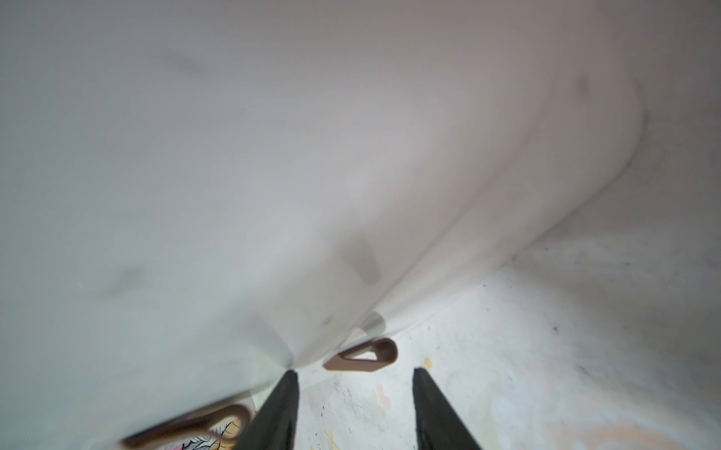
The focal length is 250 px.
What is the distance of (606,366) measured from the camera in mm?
88

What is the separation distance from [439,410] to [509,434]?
2.96 inches

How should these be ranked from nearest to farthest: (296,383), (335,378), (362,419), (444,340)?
(296,383) → (444,340) → (362,419) → (335,378)

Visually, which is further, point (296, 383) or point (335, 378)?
point (335, 378)

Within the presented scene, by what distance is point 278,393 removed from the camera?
0.080 m

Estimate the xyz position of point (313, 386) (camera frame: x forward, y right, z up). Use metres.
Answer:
(0.289, -0.046, -0.161)

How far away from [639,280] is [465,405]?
93mm

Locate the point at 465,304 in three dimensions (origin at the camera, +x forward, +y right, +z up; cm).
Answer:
(12.8, 5.7, -3.3)

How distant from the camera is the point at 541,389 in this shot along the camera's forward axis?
10.4cm

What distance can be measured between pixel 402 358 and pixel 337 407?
0.123 meters

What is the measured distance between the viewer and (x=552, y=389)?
101 millimetres

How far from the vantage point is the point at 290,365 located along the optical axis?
0.104 metres

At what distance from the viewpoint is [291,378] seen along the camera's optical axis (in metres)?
0.088

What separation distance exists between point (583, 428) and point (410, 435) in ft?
0.346

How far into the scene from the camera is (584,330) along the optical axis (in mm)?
92

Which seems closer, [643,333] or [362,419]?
[643,333]

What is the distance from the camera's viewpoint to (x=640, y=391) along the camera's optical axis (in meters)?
0.081
